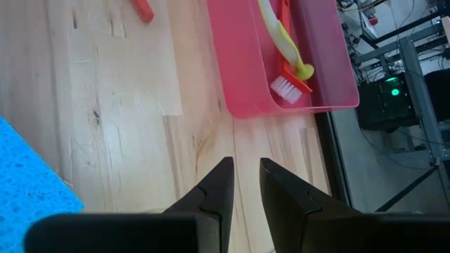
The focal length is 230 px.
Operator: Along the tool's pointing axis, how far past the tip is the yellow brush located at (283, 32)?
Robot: 21 centimetres
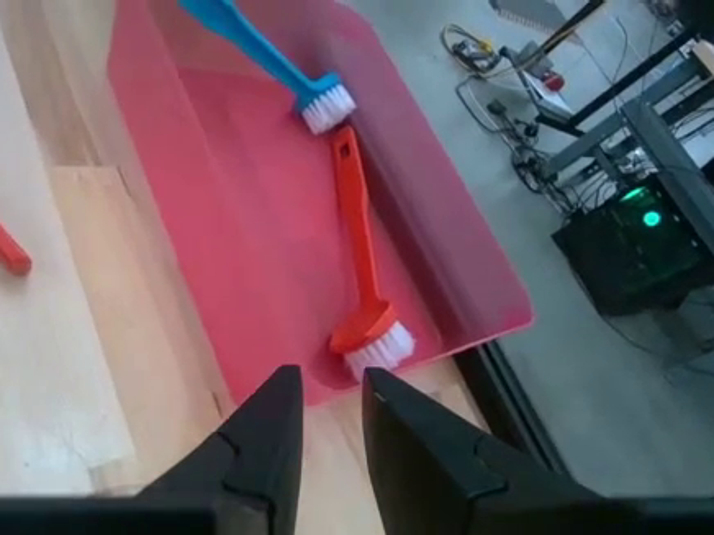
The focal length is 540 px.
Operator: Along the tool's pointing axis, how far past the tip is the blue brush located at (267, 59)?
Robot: 28 centimetres
